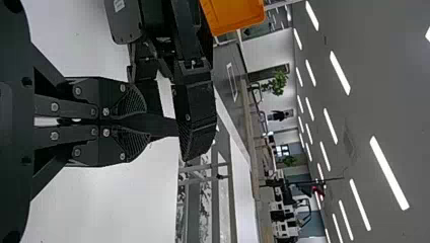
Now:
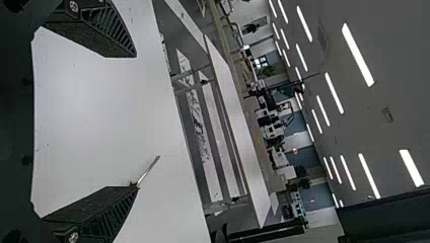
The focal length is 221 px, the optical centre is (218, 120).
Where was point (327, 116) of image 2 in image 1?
[350, 228]
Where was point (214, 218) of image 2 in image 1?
out of view
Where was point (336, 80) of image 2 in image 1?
[362, 190]
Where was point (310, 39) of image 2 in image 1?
[336, 142]
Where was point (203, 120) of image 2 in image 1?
[211, 209]
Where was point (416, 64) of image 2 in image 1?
out of view
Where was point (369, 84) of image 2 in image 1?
[403, 207]
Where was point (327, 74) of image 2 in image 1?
[352, 181]
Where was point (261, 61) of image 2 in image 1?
[282, 149]
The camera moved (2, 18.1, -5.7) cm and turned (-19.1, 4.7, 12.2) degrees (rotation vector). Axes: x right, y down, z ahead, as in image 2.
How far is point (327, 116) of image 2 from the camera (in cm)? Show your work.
Same point in image 1: (350, 228)
Lens distortion: small
With the camera's turn undone = (350, 228) rotated by (19.1, -4.7, -12.2) degrees = (328, 121)
Parallax in y = 121 - 116 = 5 px, too small to triangulate
Depth by eye ≈ 818.4 cm
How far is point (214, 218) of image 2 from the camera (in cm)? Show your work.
Same point in image 1: out of view, so can't triangulate
Depth by eye ≈ 248.1 cm
